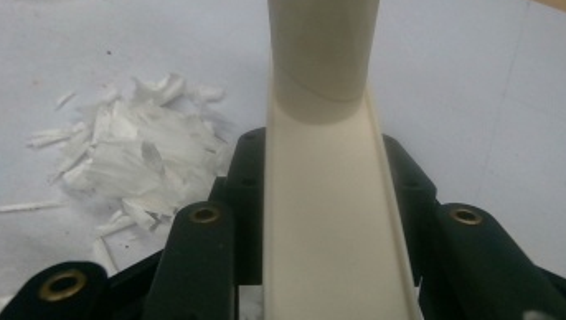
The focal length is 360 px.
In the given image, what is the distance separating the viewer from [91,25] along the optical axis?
0.236 meters

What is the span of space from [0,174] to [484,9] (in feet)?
1.173

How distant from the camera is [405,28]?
0.885 feet

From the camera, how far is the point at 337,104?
95 mm

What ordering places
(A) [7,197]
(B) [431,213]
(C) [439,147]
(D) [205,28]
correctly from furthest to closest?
(D) [205,28]
(C) [439,147]
(A) [7,197]
(B) [431,213]

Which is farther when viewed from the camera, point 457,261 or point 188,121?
point 188,121

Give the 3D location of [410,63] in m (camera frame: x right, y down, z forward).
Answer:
(0.088, -0.067, 0.245)

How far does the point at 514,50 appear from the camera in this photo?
267 mm

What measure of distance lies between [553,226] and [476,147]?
5.5 cm

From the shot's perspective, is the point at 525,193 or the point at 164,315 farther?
the point at 525,193

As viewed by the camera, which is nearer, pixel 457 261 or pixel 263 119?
pixel 457 261

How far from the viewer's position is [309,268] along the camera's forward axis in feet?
0.230

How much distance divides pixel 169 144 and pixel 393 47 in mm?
171

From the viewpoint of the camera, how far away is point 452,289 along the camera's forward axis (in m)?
0.061

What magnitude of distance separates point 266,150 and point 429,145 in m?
0.144

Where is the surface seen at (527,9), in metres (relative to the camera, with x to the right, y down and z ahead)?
(0.214, -0.133, 0.306)

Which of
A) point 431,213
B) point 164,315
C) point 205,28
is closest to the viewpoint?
point 164,315

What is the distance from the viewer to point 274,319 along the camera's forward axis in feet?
0.211

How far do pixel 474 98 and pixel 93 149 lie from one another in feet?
0.749

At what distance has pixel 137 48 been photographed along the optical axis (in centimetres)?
22.7

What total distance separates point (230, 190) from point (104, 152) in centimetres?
12.1

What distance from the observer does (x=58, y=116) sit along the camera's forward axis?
190 mm

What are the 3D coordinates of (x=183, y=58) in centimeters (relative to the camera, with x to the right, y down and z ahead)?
(-6.3, -6.4, 22.6)
